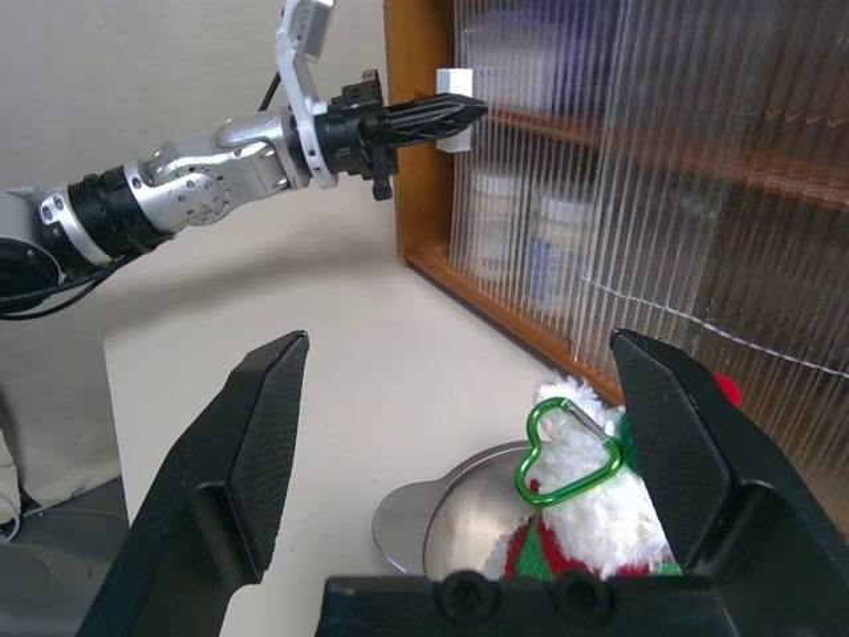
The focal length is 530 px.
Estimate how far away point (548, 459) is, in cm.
21.1
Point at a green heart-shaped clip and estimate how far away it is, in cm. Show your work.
Pixel: (540, 500)
Endpoints: (516, 470), (600, 428)
Size in pixels = sqrt((600 - 516)^2 + (470 - 428)^2) = 94 px
Actual size: about 3.7 cm
Distance from the camera = focal length * actual size / size in pixels = 530 * 3.7 / 94 = 20.9 cm
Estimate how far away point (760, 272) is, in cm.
24.2
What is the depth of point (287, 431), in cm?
9.2
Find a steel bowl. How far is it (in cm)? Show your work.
Pixel: (441, 527)
Endpoints: (445, 477), (483, 564)
Size in pixels = sqrt((483 - 445)^2 + (564 - 477)^2) = 95 px
Actual size: about 4.4 cm
Distance from the camera = focal length * actual size / size in pixels = 530 * 4.4 / 95 = 24.5 cm
